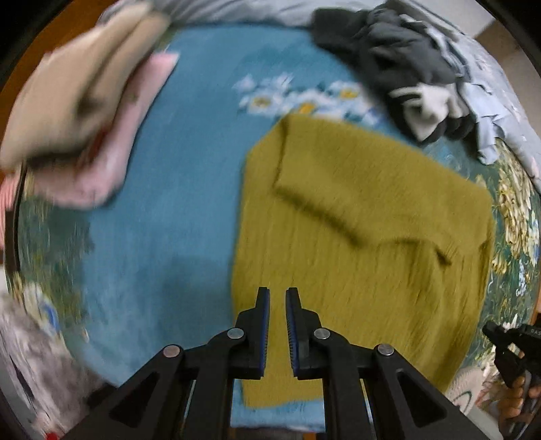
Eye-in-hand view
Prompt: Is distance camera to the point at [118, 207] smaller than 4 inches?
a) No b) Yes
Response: a

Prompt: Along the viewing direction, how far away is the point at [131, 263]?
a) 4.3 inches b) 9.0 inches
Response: b

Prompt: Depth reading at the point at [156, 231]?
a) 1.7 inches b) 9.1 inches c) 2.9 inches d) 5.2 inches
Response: b

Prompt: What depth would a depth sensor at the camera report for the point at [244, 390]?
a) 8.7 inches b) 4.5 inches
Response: a

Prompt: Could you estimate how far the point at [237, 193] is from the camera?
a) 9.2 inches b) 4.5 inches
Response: a

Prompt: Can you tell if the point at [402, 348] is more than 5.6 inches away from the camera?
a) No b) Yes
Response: b

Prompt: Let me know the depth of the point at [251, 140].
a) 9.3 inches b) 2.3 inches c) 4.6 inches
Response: a

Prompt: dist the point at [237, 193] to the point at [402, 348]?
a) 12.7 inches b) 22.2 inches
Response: a

